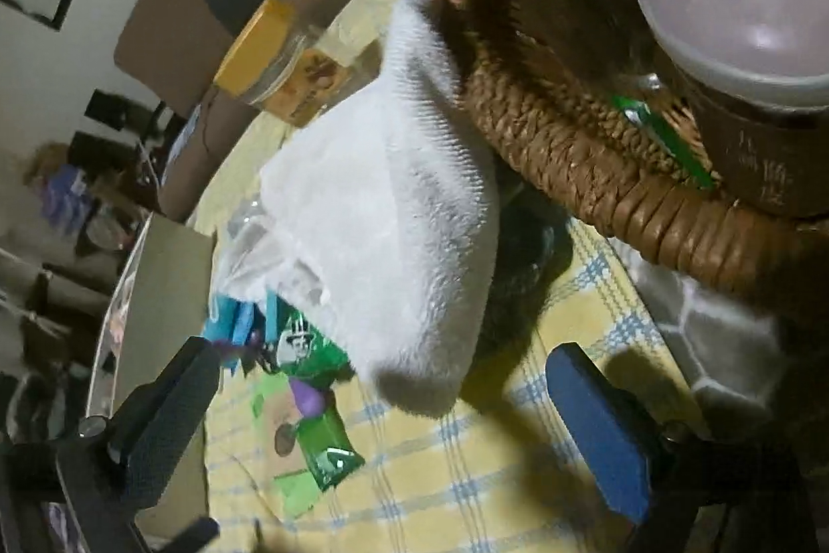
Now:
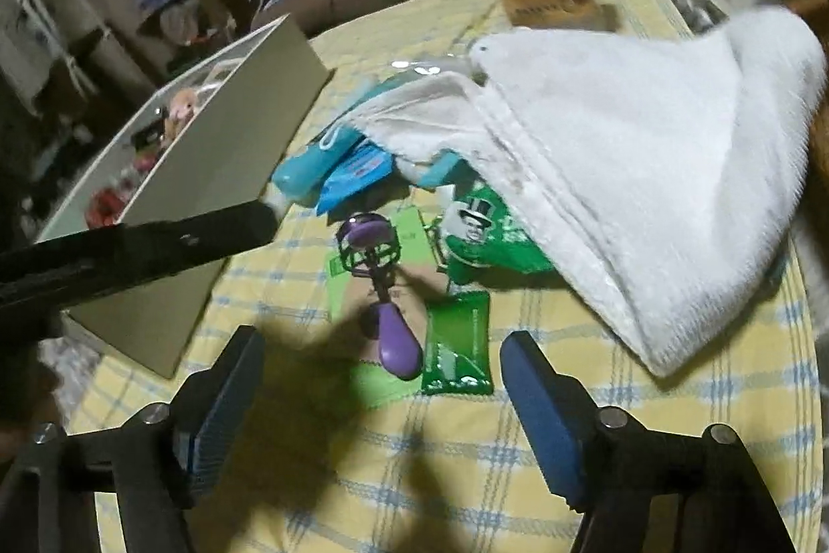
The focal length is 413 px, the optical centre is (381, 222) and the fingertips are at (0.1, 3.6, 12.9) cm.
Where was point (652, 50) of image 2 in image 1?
[370, 97]
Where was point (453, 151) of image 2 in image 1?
[270, 289]
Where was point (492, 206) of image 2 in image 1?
[307, 321]
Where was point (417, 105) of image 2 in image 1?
[249, 254]
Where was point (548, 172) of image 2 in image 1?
[323, 275]
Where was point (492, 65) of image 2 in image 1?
[268, 198]
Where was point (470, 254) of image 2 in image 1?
[303, 370]
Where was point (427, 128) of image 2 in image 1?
[264, 269]
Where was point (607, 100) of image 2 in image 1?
[350, 173]
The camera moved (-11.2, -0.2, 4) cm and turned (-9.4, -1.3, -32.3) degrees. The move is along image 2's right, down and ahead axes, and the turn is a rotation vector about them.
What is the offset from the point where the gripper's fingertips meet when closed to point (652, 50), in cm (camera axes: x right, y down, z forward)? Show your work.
Match in image 1: (370, 97)
Lens distortion: too large to triangulate
Estimated depth ≈ 20.4 cm
Right of the camera ≈ 17.2 cm
Down from the camera ≈ -10.9 cm
From the fingertips = (right, down, depth) − fingertips = (17.2, -10.9, 20.4) − (0.1, 3.6, 12.9) = (17.1, -14.5, 7.5) cm
If I closed now, would that point be between the fingertips? no
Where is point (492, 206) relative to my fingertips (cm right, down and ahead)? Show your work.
Match in image 1: (307, 321)
Lens distortion: small
Corrected for the turn = (307, 321) rotated by (9.4, 1.3, 32.3) degrees = (295, 204)
Disparity in x = 295 − 492 = -197 px
Pixels from centre = 295 − 381 = -86 px
Depth = (focal length × move right − pixels from centre × move ahead) ÷ disparity = (413 × (-11.2) − (-86) × 4) ÷ (-197) = (-4625.6 − (-344)) ÷ (-197) = -4281.6 ÷ (-197) = 21.7 cm
Right of the camera ≈ 6.0 cm
Down from the camera ≈ -0.9 cm
From the fingertips = (right, down, depth) − fingertips = (6.0, -0.9, 21.7) − (0.1, 3.6, 12.9) = (5.9, -4.5, 8.8) cm
If I closed now, would that point be between the fingertips? no
